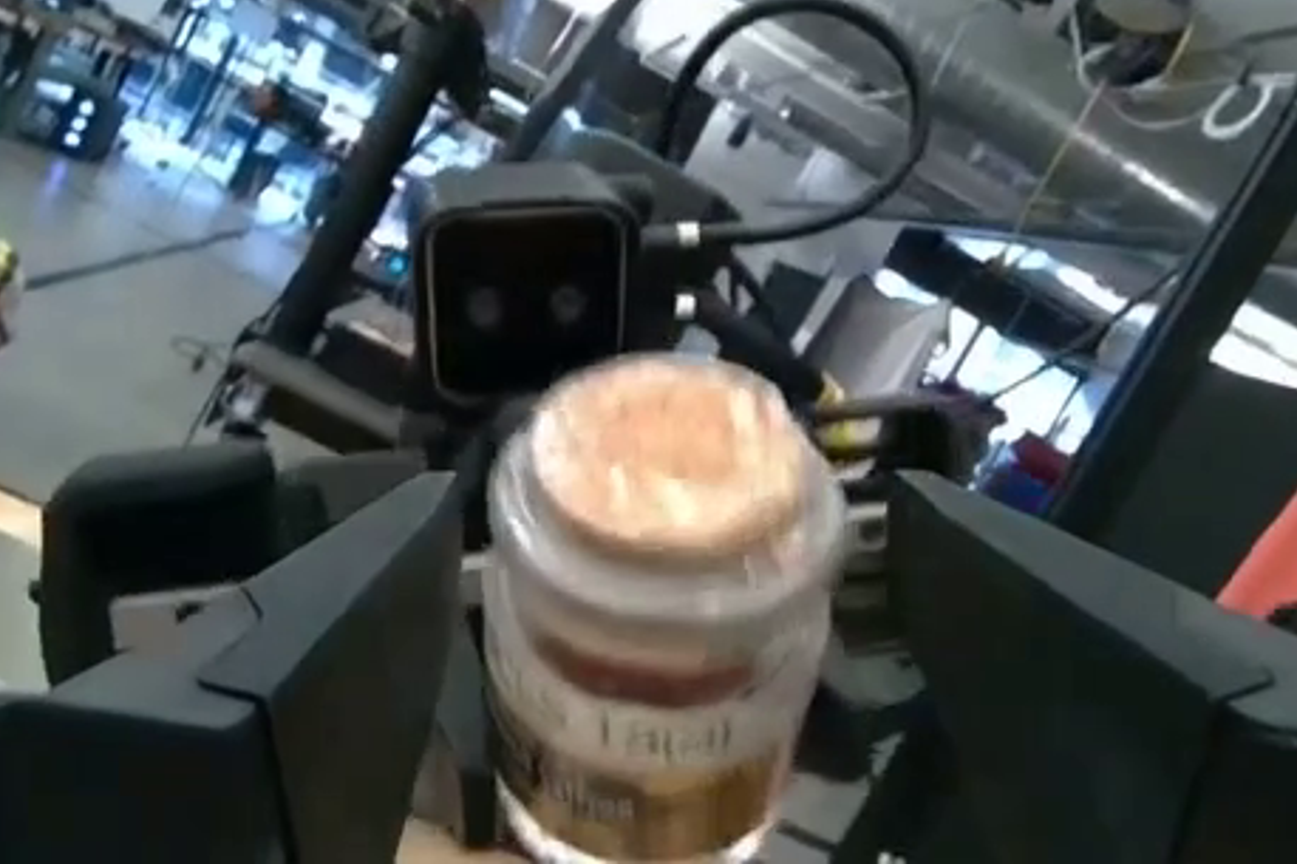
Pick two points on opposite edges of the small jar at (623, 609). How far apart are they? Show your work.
True size ≈ 3.7 cm
Edge pixels: (485, 609), (828, 609)
Apparent size = 828 − 485 = 343 px
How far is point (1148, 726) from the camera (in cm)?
6.3
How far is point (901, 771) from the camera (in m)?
0.658
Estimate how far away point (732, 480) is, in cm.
9.2
